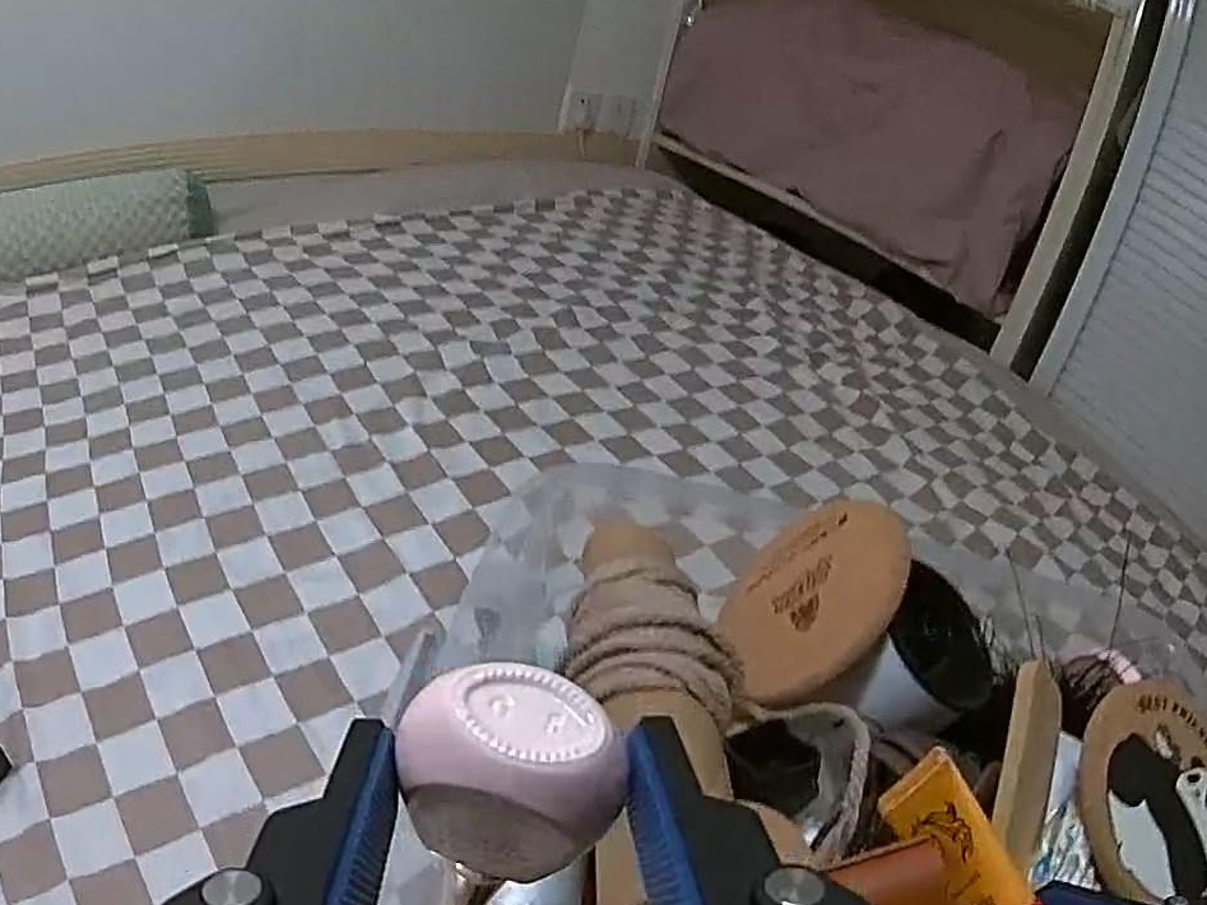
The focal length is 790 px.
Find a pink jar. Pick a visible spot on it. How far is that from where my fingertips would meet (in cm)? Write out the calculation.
Where the fingertips would meet: pixel (502, 745), depth: about 13.1 cm
Pink jar: pixel (514, 765), depth: about 10.1 cm
Forward = object depth - fingertip depth = 10.1 - 13.1 = -3.0 cm
Right of the fingertips: about 0.2 cm
Down from the fingertips: about -0.5 cm
Straight-line distance = sqrt(forward^2 + right^2 + down^2) = sqrt((-3.0)^2 + 0.2^2 + (-0.5)^2) = 3.0 cm
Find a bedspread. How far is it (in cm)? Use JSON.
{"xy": [259, 383], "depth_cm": 69.3}
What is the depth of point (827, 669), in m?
0.25
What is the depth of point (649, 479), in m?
0.35
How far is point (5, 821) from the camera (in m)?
0.34
